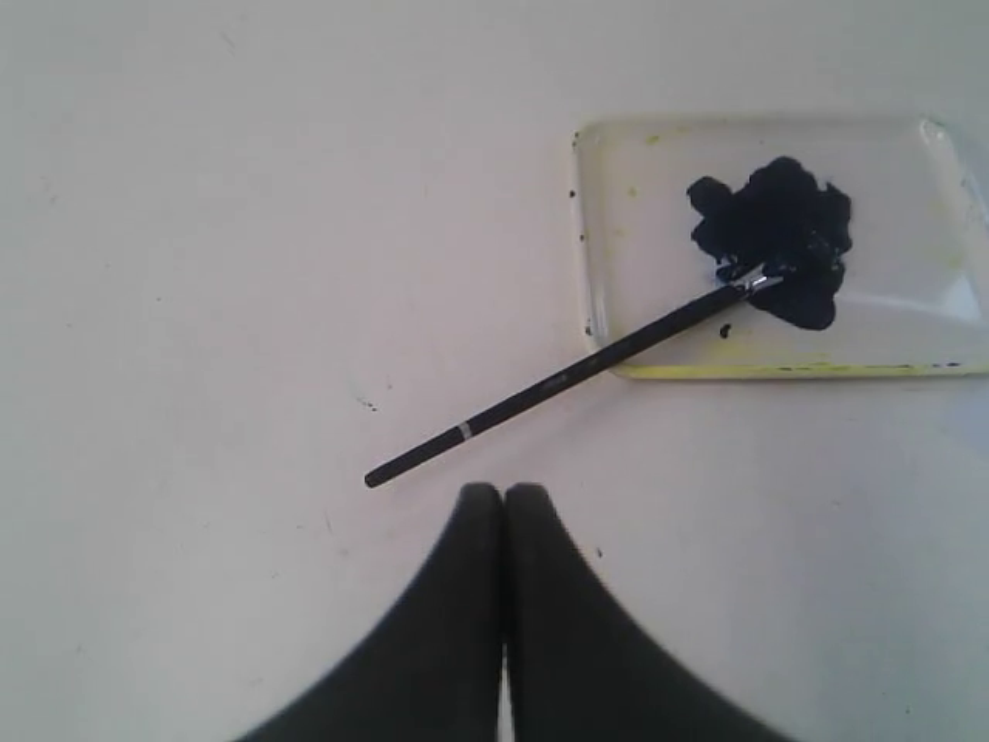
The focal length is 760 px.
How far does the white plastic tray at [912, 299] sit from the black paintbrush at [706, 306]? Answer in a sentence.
It's about 127mm.
